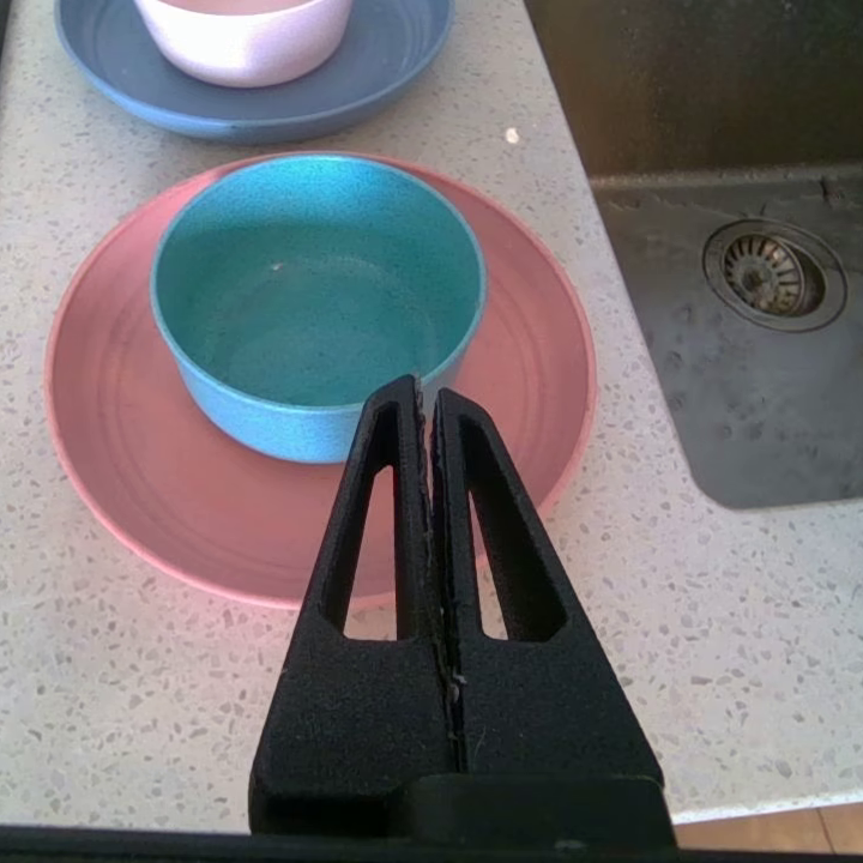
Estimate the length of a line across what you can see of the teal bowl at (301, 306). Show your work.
True span ≈ 11.5 cm
Edge pixels: (187, 385), (449, 204)
Span in pixels = √((449 − 187)² + (385 − 204)²) = 318 px
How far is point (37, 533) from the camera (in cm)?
28.5
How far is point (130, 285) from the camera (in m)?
0.316
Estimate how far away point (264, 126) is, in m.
0.356
